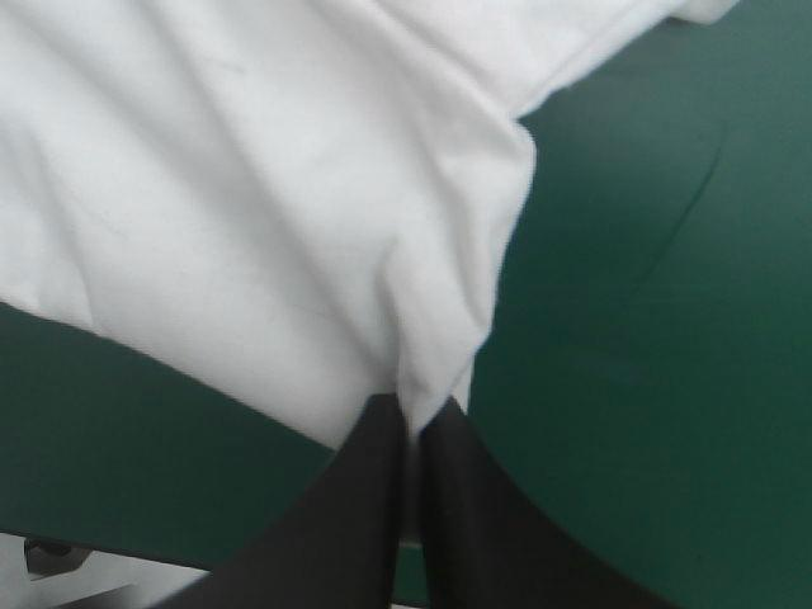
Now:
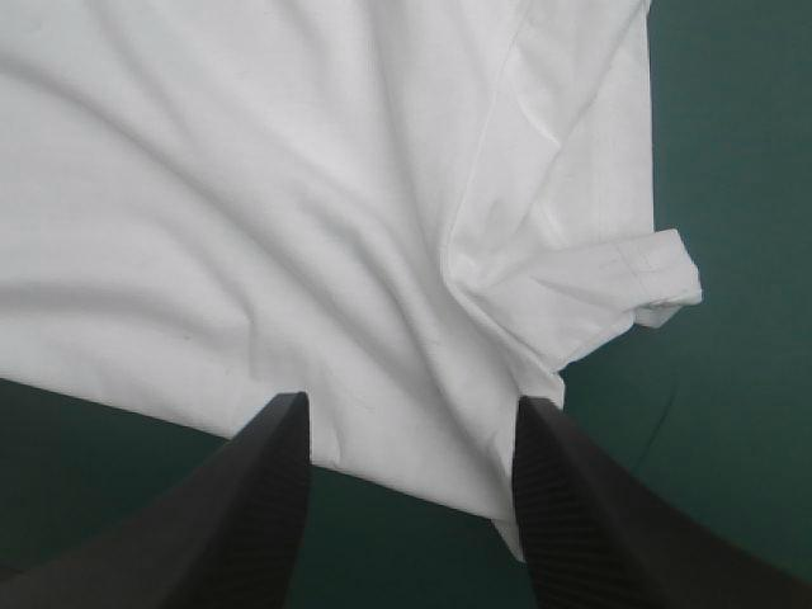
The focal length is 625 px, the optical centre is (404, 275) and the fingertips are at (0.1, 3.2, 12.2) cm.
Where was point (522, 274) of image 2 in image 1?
out of view
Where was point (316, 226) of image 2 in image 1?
out of view
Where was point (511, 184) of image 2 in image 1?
out of view
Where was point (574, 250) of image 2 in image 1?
out of view
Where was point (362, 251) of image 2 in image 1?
out of view
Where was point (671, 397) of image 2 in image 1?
[714, 162]
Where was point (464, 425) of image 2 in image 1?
[315, 254]
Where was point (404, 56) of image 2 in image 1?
out of view
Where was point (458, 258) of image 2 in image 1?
out of view
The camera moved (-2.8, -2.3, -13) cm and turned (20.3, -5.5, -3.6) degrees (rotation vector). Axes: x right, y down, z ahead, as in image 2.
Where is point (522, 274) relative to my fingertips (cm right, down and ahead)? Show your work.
Same point in image 1: out of view, so can't triangulate
Depth ≈ 23.4 cm
Right of the camera = (x − centre x) × depth ÷ focal length = (522 − 404) × 23.4 ÷ 625 = 4.4 cm
Down from the camera = (y − centre y) × depth ÷ focal length = (274 − 275) × 23.4 ÷ 625 = 0.0 cm
Offset = (right, down, depth) − fingertips = (4.4, 0.0, 23.4) − (0.1, 3.2, 12.2) = (4.3, -3.2, 11.2) cm
If I closed now, would that point be between the fingertips? no
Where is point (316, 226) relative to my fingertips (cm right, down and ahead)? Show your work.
Same point in image 1: out of view, so can't triangulate
Depth ≈ 26.9 cm
Right of the camera = (x − centre x) × depth ÷ focal length = (316 − 404) × 26.9 ÷ 625 = -3.8 cm
Down from the camera = (y − centre y) × depth ÷ focal length = (226 − 275) × 26.9 ÷ 625 = -2.1 cm
Offset = (right, down, depth) − fingertips = (-3.8, -2.1, 26.9) − (0.1, 3.2, 12.2) = (-3.9, -5.3, 14.7) cm
If I closed now, would that point be between the fingertips? no
